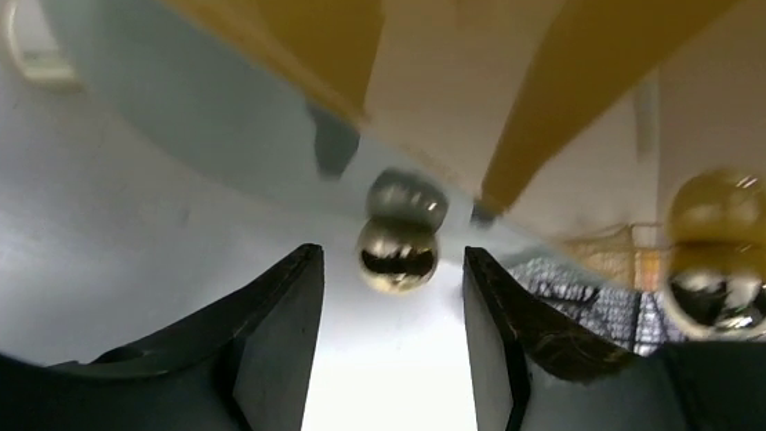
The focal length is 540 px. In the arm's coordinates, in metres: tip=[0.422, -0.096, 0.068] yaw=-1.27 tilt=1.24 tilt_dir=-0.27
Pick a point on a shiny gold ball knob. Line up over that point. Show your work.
Shiny gold ball knob: pixel (398, 253)
Going straight down, the gripper lands at: (391, 258)
Error right in the picture ~ -0.001 m
Error up in the picture ~ 0.001 m
Picture right, in the arm's axes = (cos(yaw), sin(yaw)) = (cos(-1.27), sin(-1.27)) = (0.296, -0.955)
Picture up, in the arm's axes = (-sin(yaw), cos(yaw)) = (0.955, 0.296)
Move = error right * picture right + error up * picture up = -0.001 * (0.296, -0.955) + 0.001 * (0.955, 0.296) = (0.001, 0.001) m
New position = tip + move = (0.422, -0.096) + (0.001, 0.001) = (0.423, -0.095) m
Distance to move = sqrt(0.001**2 + 0.001**2) = 0.001 m
Lined up to begin with (within 0.02 m)? 0.001 < 0.02, so yes
